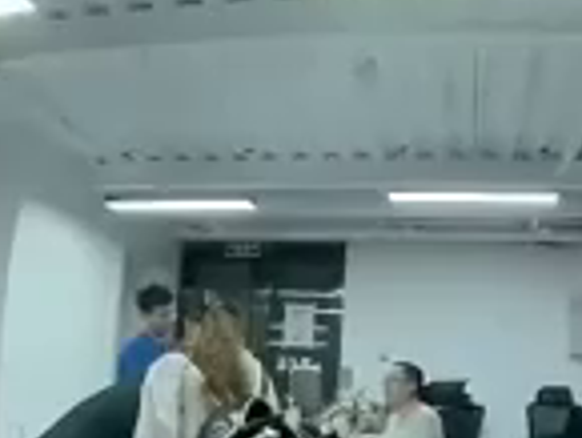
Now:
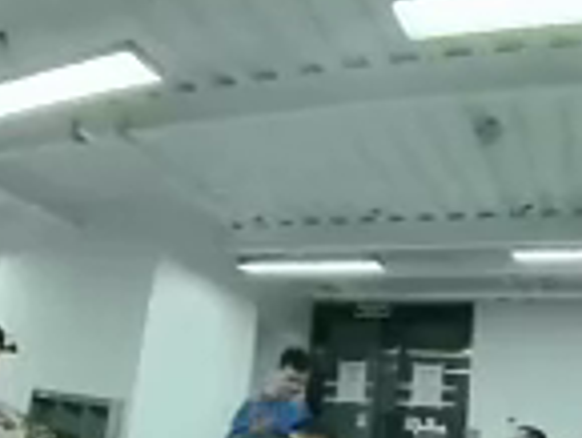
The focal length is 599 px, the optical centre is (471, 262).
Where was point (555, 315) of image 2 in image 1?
[426, 255]
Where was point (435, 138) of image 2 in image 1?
[315, 78]
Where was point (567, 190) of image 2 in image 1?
[443, 135]
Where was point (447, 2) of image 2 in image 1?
out of view
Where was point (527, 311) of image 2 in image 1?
[398, 251]
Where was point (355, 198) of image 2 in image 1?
[228, 136]
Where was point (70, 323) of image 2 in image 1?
out of view
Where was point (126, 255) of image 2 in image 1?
out of view
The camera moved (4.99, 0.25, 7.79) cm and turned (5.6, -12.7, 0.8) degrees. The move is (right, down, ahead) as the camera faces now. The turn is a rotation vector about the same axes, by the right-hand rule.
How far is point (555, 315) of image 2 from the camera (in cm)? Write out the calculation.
Same point in image 1: (426, 255)
Lens distortion: small
With the camera's turn undone = (426, 255) rotated by (-5.6, 12.7, -0.8) degrees = (560, 314)
Disparity in x = 560 - 555 = 5 px, too small to triangulate
Estimated depth: about 475.6 cm
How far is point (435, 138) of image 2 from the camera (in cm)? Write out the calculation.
Same point in image 1: (315, 78)
Lens distortion: too large to triangulate
Estimated depth: about 327.3 cm
